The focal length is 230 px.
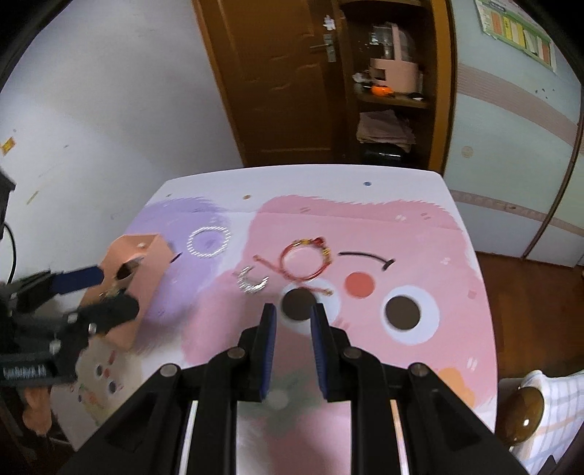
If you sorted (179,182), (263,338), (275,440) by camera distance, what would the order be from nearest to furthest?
1. (263,338)
2. (275,440)
3. (179,182)

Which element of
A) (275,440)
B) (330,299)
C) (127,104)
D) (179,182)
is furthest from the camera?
(127,104)

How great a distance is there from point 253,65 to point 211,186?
1.218 m

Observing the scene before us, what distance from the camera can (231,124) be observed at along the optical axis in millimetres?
1432

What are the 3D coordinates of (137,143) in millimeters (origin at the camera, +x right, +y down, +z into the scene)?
(-740, -516, 782)

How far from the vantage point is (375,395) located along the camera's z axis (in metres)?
0.056

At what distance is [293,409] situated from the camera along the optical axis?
16.7 cm

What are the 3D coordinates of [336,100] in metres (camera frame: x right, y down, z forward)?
(0.274, -0.943, 1.146)

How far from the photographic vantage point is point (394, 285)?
0.760 ft

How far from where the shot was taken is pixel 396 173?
0.371 meters

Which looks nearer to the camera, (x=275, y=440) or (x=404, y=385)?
(x=404, y=385)

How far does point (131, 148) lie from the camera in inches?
30.03

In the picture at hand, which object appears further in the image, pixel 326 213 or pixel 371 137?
pixel 371 137

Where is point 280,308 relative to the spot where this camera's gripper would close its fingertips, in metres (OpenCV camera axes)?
(-0.015, 0.026, 0.109)

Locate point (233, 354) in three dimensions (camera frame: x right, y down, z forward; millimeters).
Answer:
(-23, 39, 77)

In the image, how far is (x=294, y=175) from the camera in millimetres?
410

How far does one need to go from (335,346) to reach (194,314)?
0.216 metres

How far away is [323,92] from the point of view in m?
1.124

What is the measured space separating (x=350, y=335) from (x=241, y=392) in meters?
0.162

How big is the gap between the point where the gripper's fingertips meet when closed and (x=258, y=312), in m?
0.121

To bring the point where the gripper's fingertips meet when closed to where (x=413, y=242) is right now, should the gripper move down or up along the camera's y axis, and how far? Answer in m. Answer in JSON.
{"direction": "up", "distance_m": 0.049}

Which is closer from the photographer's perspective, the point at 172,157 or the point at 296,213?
the point at 296,213

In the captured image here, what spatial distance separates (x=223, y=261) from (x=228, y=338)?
0.111 meters

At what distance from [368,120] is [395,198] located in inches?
37.53

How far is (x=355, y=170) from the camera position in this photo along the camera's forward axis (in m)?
0.392

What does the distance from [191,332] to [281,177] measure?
31.2cm

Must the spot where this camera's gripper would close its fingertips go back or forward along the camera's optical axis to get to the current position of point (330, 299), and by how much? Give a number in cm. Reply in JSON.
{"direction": "forward", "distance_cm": 10.7}
